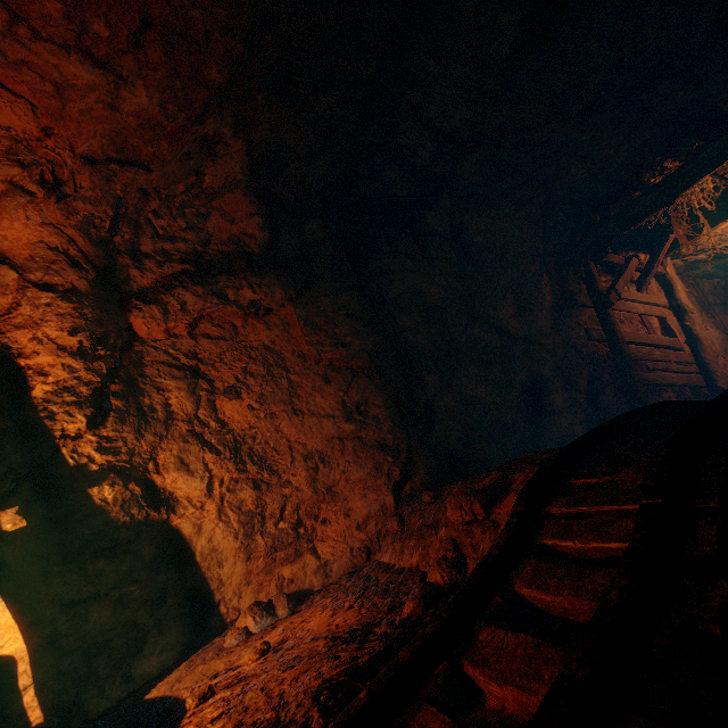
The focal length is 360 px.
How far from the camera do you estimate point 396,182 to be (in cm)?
564

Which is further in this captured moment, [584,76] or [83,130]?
[584,76]

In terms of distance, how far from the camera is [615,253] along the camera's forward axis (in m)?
7.88

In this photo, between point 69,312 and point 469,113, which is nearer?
point 69,312

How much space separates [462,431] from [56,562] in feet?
13.7

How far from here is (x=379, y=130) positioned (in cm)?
496

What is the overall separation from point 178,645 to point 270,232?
4474 mm

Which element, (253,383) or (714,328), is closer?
(253,383)

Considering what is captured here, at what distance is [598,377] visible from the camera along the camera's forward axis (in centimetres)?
693

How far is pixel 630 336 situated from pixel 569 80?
4506mm

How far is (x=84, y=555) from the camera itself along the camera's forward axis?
317cm

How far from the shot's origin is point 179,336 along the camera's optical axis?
4.03m

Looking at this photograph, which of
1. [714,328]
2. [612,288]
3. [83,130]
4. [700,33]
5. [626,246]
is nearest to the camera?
[83,130]

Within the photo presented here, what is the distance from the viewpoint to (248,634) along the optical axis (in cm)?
318

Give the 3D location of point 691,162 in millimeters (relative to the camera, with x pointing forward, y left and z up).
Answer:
(5086, -4569, 2821)

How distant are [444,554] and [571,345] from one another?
5.44m

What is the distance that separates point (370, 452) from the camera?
4.10 metres

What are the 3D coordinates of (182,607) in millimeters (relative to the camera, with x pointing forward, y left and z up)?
(3486, 1738, -2337)

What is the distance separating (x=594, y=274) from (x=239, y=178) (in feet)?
20.5

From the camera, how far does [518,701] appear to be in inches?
47.3

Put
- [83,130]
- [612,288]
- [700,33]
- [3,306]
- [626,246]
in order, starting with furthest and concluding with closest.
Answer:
[626,246] → [612,288] → [700,33] → [3,306] → [83,130]

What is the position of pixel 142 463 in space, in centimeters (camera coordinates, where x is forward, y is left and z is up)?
(353, 214, -96)

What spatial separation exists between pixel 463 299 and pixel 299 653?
5082 mm
